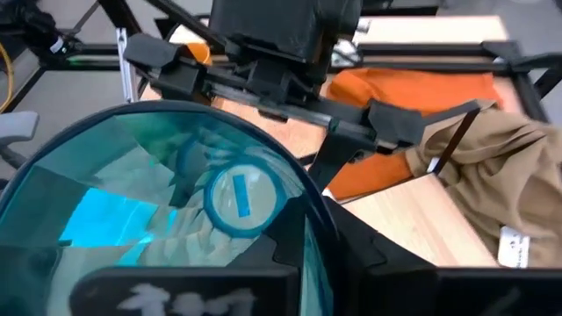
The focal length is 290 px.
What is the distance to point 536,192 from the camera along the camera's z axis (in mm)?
358

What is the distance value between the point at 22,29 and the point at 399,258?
2.700 ft

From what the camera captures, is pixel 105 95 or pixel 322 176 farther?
pixel 105 95

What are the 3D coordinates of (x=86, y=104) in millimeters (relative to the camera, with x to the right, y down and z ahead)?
(-1306, -371, 1876)

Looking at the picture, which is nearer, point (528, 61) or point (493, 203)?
point (493, 203)

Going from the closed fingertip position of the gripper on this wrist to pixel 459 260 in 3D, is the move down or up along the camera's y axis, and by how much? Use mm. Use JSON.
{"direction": "down", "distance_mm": 100}

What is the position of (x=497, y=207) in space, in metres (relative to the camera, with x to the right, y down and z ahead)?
(0.256, 0.057, 0.335)

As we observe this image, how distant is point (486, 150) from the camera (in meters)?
0.352

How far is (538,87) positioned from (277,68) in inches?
23.43

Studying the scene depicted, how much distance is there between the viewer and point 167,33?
2.300ft

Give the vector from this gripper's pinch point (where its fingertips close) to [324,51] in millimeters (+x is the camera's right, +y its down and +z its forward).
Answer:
(11, -73, 35)

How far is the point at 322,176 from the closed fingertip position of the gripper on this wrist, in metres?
0.065

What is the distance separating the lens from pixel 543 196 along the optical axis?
0.354 m

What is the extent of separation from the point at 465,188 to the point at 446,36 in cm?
37.3

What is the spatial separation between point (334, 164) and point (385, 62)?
467 millimetres

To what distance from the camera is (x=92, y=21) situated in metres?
2.499

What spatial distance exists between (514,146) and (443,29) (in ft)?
1.235

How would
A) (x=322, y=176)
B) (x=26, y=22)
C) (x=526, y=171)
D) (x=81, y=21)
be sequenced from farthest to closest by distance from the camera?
(x=81, y=21) → (x=26, y=22) → (x=526, y=171) → (x=322, y=176)

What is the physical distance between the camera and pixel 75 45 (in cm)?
68.0

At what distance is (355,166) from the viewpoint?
45.1 cm

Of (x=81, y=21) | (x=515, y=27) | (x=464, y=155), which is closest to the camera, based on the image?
(x=464, y=155)

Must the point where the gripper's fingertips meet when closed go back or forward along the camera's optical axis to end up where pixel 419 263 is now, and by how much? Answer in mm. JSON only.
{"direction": "back", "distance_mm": 50}

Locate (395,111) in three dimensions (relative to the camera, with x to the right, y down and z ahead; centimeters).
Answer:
(6.4, -2.7, 15.9)

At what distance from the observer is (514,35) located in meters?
1.833

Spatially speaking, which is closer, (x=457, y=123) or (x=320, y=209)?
(x=320, y=209)

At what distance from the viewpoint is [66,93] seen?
1.953 metres

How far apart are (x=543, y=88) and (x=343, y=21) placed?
1.984ft
